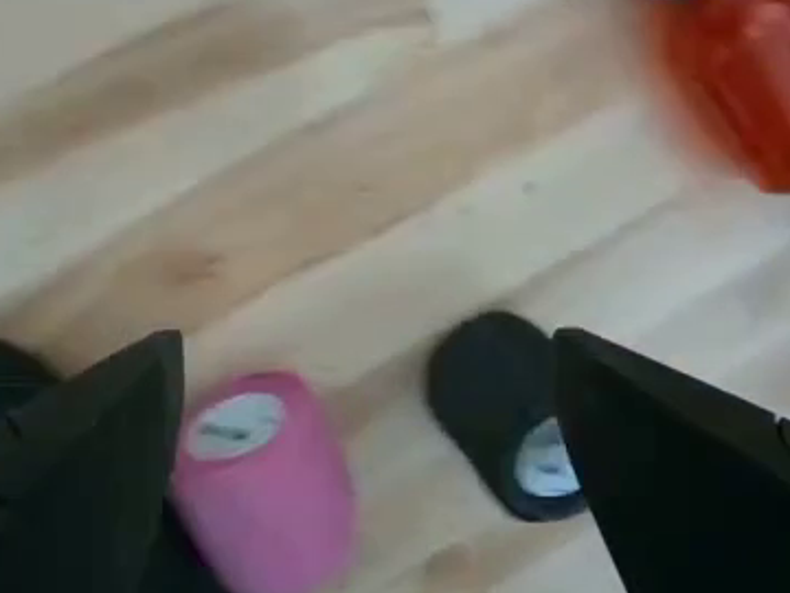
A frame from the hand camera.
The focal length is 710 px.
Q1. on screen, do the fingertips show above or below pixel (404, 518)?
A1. Above

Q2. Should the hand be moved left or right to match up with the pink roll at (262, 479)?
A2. Left

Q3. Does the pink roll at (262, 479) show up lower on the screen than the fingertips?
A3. Yes

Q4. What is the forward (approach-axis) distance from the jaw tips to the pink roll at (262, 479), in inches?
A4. 2.6 in

